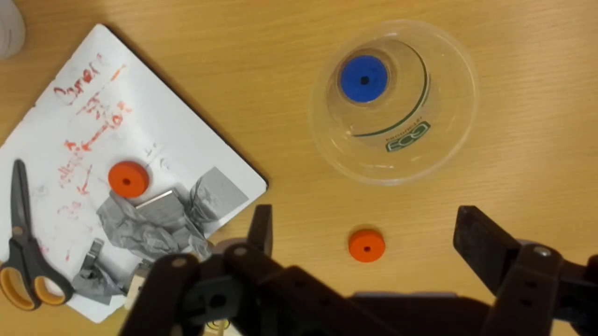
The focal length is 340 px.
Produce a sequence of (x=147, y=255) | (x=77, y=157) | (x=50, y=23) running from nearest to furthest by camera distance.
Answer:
(x=50, y=23) < (x=77, y=157) < (x=147, y=255)

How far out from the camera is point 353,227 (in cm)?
35.8

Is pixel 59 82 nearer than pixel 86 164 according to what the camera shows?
Yes

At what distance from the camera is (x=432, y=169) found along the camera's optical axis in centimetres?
32.5

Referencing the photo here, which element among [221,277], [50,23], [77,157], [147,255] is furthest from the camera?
[147,255]

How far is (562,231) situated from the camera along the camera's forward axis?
347mm

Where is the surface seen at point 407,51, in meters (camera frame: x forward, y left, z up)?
(0.282, -0.088, 0.098)

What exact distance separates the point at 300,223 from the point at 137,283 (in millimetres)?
185

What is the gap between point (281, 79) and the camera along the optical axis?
29.7 cm

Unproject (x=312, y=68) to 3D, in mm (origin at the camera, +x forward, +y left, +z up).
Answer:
(292, -10, 87)

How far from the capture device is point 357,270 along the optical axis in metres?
0.381

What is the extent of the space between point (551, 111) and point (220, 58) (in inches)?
11.42

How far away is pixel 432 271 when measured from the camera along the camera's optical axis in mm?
376

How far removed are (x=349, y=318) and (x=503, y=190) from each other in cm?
31.6

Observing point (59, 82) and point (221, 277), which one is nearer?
point (221, 277)

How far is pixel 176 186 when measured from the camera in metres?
0.338

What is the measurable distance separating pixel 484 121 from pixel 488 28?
0.254ft

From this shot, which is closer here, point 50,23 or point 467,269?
point 50,23

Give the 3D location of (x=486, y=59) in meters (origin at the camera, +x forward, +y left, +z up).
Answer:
(0.282, -0.153, 0.091)

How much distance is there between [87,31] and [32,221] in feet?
0.707

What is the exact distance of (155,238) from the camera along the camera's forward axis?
34.9 centimetres

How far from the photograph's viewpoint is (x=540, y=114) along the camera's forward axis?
0.982 feet

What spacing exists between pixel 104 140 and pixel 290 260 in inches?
8.77
